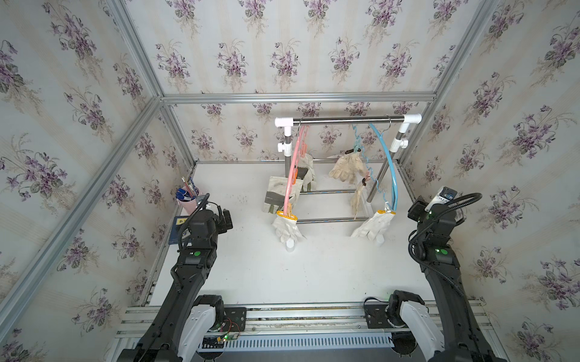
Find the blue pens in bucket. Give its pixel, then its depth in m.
(189, 192), 0.980 m
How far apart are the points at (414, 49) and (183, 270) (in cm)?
108.3
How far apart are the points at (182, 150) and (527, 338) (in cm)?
149.8
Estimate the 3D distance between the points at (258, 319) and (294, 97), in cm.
86.8
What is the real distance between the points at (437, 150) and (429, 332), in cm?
77.0
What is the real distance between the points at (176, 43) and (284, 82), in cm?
42.9
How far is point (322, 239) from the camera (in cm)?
93.5
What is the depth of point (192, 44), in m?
0.823
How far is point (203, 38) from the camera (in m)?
0.817
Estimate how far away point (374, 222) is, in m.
0.820
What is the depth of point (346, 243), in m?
0.924
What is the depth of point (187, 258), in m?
0.563
